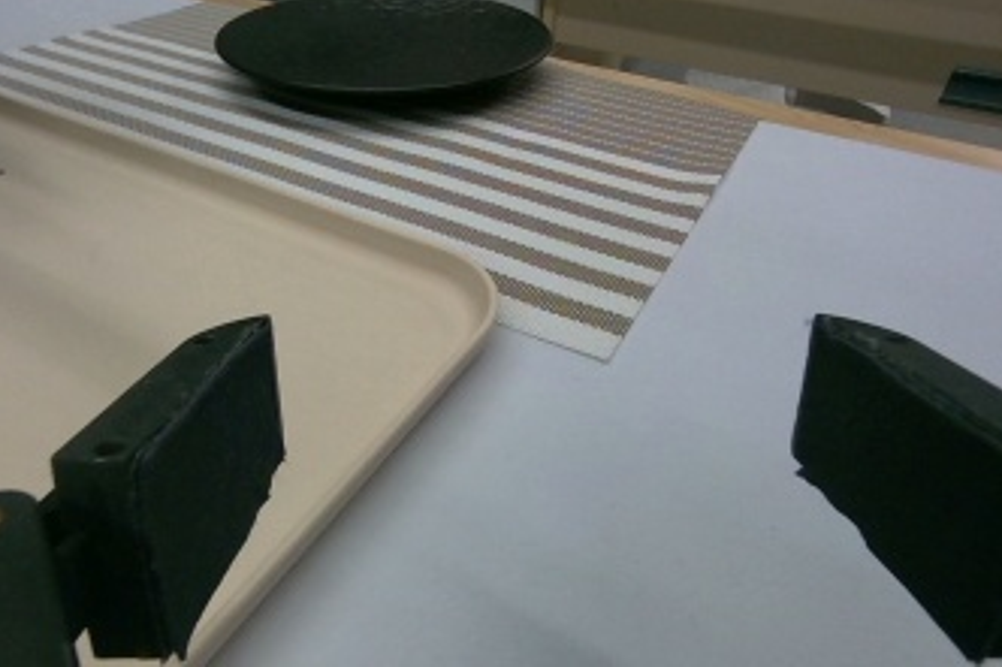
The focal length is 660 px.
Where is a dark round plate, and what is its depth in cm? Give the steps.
Location: (363, 43)
Opposite edges: (215, 43), (550, 43)
Size in pixels = 550 - 215 = 335 px
Actual size: about 20.1 cm
Distance = focal length * actual size / size in pixels = 660 * 20.1 / 335 = 39.6 cm
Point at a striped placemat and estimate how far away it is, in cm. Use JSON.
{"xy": [556, 176], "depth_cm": 31.4}
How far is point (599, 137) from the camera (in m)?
0.35
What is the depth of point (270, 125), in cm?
34.9
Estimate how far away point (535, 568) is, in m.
0.15
